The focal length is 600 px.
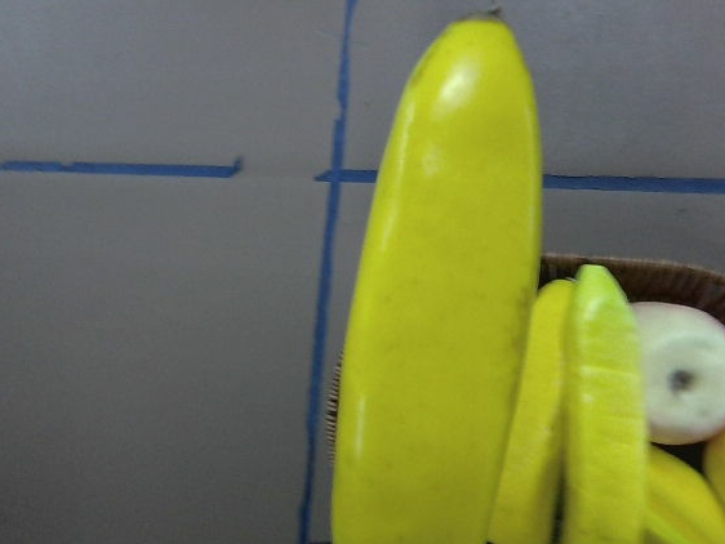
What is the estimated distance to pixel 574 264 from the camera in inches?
14.63

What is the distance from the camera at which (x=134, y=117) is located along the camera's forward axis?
1.718 feet

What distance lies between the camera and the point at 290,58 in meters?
0.486

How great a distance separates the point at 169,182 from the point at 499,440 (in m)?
0.440

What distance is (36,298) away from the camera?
53.7 cm

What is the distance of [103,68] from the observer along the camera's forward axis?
1.764 feet

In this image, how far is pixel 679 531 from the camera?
322 millimetres

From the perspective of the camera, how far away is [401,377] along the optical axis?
12.9cm

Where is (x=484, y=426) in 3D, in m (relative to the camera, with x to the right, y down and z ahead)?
(0.026, 0.033, 0.130)

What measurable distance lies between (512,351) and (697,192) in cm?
33.1

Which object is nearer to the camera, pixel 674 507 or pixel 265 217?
pixel 674 507

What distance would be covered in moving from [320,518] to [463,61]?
393 mm

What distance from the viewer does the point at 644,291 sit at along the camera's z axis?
37.3 cm

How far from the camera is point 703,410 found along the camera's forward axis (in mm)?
314

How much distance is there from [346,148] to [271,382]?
0.632 ft

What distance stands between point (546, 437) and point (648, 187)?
7.63 inches

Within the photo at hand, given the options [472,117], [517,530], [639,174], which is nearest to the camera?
[472,117]

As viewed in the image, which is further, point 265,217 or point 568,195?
point 265,217

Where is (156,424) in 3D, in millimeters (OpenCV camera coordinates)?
(-171, 127, 493)

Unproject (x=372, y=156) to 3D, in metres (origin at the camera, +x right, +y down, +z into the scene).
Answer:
(0.007, -0.089, 0.460)

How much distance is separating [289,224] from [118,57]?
23.7 cm

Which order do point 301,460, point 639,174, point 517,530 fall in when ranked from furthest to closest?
point 301,460
point 639,174
point 517,530

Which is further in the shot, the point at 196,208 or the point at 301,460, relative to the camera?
the point at 196,208
